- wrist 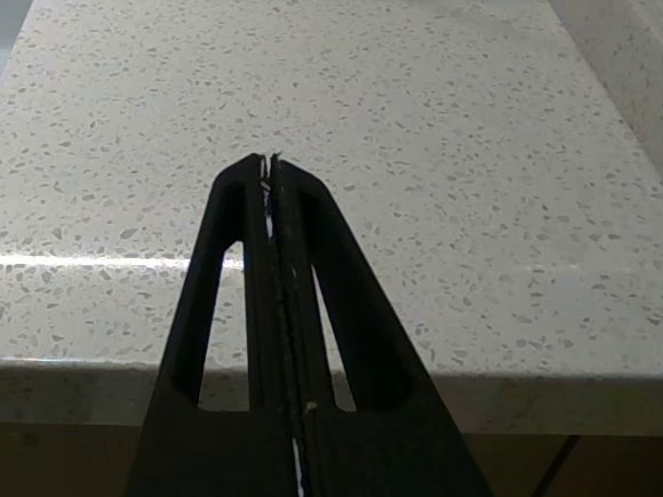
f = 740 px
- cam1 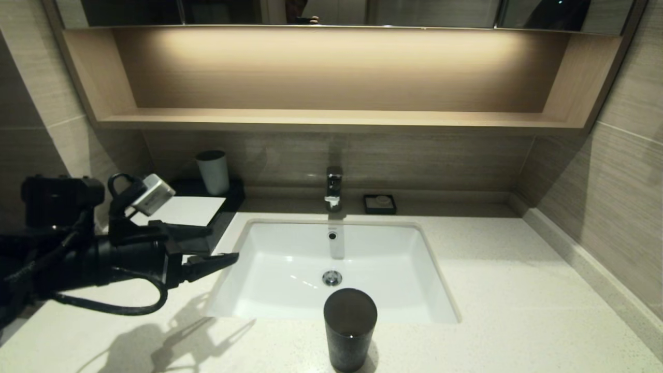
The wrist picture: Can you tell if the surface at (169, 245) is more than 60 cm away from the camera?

nope

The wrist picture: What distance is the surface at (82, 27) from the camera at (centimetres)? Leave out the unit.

38

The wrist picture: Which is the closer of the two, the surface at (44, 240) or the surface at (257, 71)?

surface at (44, 240)

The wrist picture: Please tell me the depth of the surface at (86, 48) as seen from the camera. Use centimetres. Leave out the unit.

36

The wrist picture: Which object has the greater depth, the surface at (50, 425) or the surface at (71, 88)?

surface at (71, 88)

